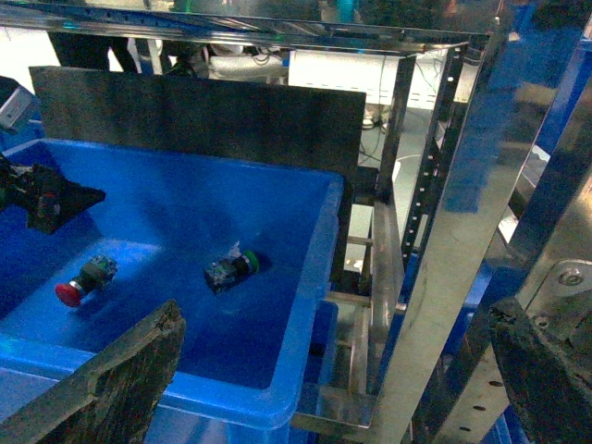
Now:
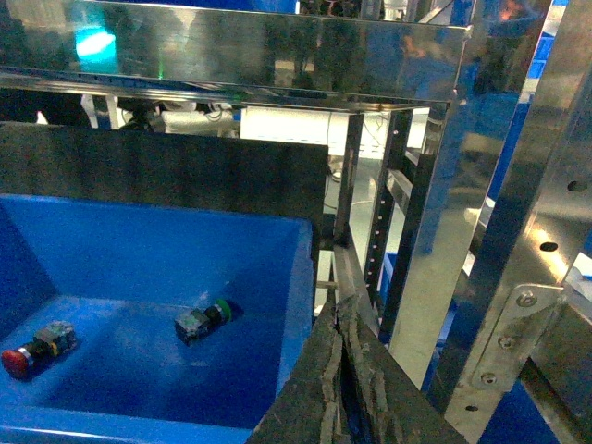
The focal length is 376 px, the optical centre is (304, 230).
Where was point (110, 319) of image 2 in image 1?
[146, 262]
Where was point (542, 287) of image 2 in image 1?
[591, 265]
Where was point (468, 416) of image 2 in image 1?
[491, 391]
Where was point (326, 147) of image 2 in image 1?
[362, 94]
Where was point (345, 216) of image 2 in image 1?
[389, 171]
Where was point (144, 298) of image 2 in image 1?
[178, 245]
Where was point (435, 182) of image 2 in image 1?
[467, 133]
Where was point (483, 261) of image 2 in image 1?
[525, 228]
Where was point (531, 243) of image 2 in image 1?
[586, 211]
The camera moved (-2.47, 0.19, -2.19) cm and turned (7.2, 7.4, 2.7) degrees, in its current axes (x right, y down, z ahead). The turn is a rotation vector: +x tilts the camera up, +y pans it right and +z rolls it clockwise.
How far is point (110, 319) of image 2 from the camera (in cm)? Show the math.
In image 1: (146, 262)
Lens distortion: small
Corrected for the turn = (146, 262) rotated by (-7.2, -7.4, -2.7) degrees = (84, 324)
Parallax in x = 84 - 110 = -26 px
Pixels from centre = 84 - 304 = -220 px
Depth = (focal length * move right - pixels from centre * move ahead) / parallax = (376 * (-2.47) - (-220) * (-2.19)) / (-26) = (-928.72 - 481.8) / (-26) = -1410.52 / (-26) = 54.3 cm
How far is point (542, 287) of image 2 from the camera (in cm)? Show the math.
In image 1: (591, 265)
Lens distortion: small
Corrected for the turn = (591, 265) rotated by (-7.2, -7.4, -2.7) degrees = (527, 297)
Parallax in x = 527 - 542 = -15 px
Pixels from centre = 527 - 304 = 223 px
Depth = (focal length * move right - pixels from centre * move ahead) / parallax = (376 * (-2.47) - 223 * (-2.19)) / (-15) = (-928.72 - (-488.37)) / (-15) = -440.35 / (-15) = 29.4 cm
